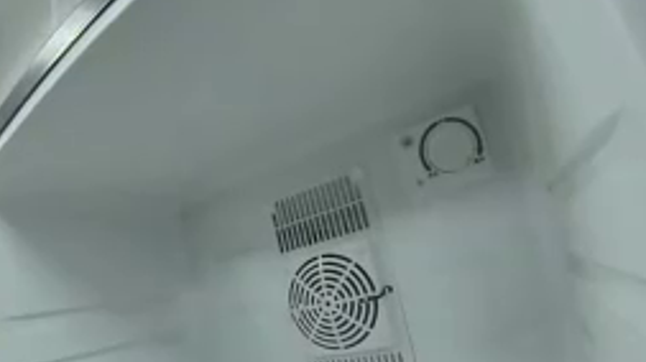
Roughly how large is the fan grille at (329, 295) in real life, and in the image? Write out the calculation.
True span ≈ 8.0 cm
Edge pixels: (300, 266), (368, 334)
Apparent span = sqrt((368 - 300)^2 + (334 - 266)^2) = 96 px
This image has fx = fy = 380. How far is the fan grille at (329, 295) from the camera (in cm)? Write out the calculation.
Depth = focal length * true span / apparent span = 380 * 8.0 / 96 = 31.7 cm
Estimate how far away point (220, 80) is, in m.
0.202
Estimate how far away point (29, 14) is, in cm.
156.1
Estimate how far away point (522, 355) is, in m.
0.235
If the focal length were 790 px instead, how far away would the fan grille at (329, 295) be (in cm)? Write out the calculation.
Depth = focal length * true span / apparent span = 790 * 8.0 / 96 = 65.8 cm
